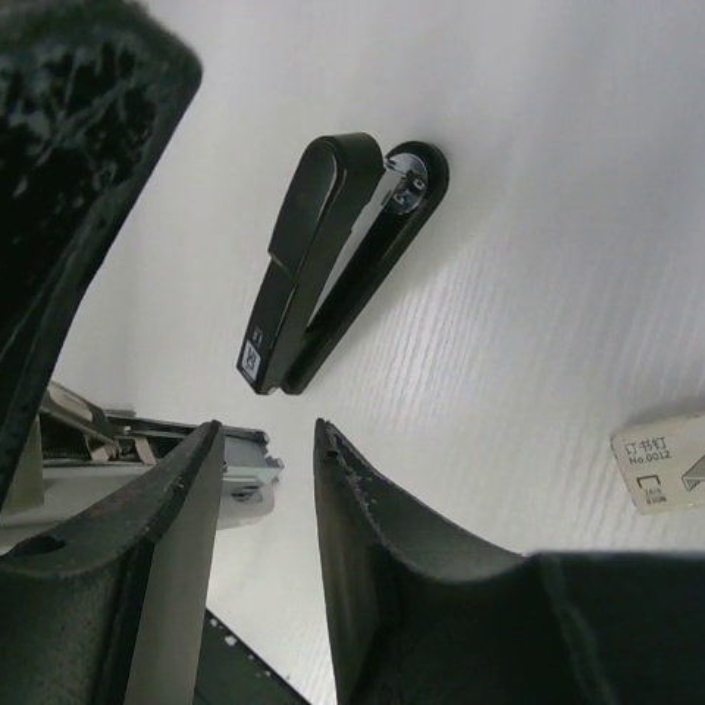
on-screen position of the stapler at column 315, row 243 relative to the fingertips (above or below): above
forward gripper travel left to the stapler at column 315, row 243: 11.6 centimetres
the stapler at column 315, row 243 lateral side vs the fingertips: right
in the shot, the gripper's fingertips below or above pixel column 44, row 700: above
